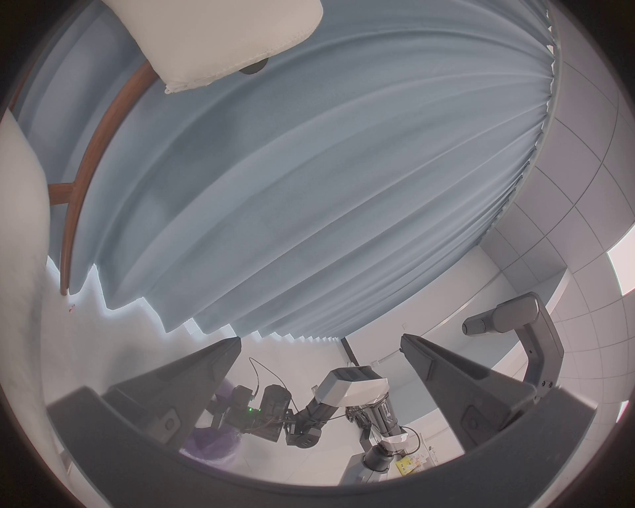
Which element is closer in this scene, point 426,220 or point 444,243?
point 426,220

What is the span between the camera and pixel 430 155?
0.342 metres

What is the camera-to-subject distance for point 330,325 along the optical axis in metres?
1.433

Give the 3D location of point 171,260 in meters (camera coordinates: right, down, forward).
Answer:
(-0.364, 0.016, 0.345)

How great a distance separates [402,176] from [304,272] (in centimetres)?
37.0

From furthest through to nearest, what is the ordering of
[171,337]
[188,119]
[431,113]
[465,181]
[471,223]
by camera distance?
[471,223]
[465,181]
[171,337]
[431,113]
[188,119]

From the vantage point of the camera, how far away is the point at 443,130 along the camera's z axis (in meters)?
0.325

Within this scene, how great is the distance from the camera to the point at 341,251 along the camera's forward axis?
507 mm

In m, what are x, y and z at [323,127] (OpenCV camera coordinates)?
(0.010, -0.221, 0.257)

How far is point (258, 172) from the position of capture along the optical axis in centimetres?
27.3

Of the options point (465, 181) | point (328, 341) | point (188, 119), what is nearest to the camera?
point (188, 119)

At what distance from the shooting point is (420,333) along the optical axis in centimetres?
211.7

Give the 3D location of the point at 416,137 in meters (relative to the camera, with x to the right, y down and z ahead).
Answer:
(0.242, -0.287, 0.332)

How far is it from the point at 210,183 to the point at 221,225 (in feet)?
0.470

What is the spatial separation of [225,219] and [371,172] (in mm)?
345

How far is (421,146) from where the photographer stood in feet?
1.105

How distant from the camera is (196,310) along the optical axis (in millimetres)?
396

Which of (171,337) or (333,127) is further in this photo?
(171,337)

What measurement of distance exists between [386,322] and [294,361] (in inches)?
67.05

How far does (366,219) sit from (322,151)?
0.233 meters

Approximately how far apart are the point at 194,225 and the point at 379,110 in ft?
1.451

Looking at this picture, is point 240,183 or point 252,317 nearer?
point 240,183

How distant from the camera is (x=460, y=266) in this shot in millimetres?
2166
